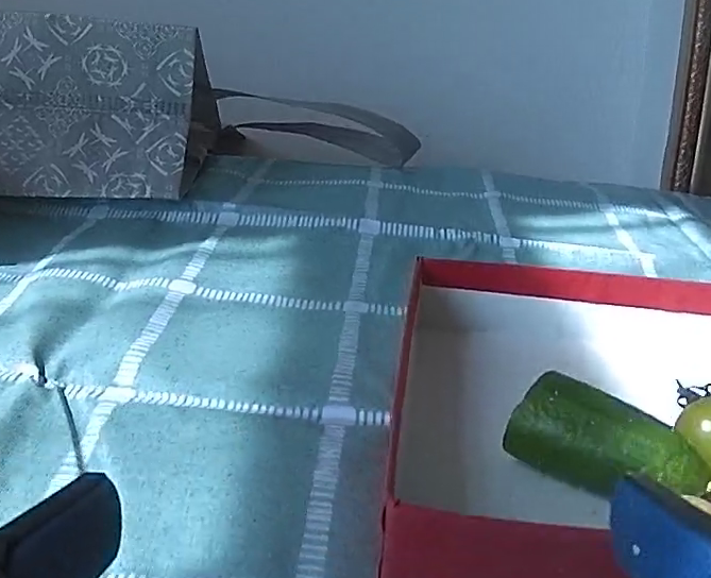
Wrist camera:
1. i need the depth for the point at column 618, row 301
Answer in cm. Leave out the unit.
37.5
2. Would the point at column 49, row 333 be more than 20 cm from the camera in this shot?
Yep.
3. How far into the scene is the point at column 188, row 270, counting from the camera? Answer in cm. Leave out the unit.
42.9
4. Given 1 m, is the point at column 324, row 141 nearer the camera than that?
Yep.
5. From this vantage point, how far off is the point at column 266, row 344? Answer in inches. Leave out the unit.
14.3
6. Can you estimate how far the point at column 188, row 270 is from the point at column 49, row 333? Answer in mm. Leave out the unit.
97
